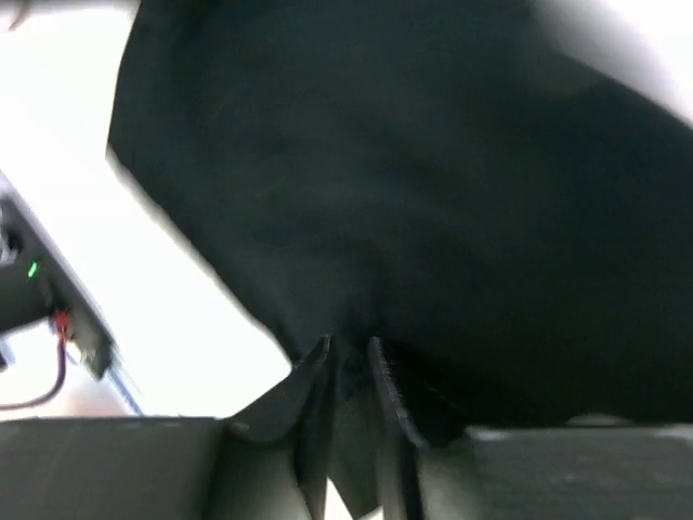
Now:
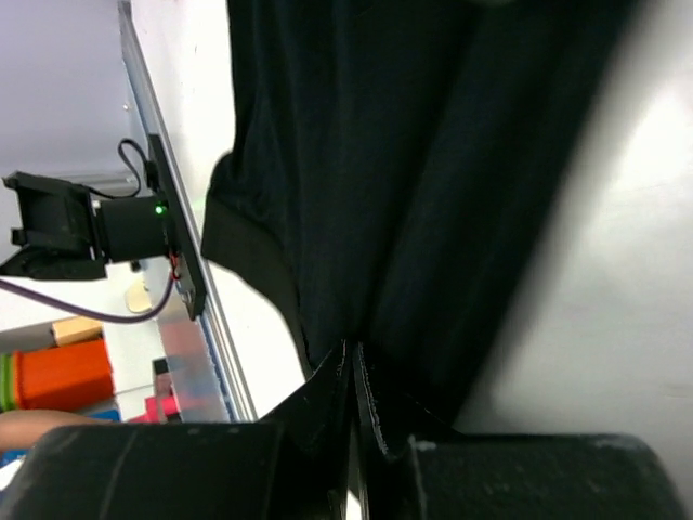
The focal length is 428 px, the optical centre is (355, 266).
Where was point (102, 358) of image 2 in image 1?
out of view
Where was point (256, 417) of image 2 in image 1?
hidden
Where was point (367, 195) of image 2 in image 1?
[304, 138]
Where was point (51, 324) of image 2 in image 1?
out of view
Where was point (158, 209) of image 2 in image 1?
[32, 270]
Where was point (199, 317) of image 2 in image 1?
[108, 372]
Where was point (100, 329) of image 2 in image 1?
out of view
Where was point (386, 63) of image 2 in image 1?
[302, 16]
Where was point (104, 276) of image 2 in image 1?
out of view
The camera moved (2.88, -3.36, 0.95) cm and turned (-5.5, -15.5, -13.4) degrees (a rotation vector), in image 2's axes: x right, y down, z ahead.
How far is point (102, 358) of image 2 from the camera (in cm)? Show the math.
Same point in image 1: out of view, so can't triangulate
Depth by eye ~ 199.9 cm
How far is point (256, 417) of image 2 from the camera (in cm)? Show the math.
Same point in image 1: hidden, so can't triangulate
Depth by eye ~ 32.6 cm
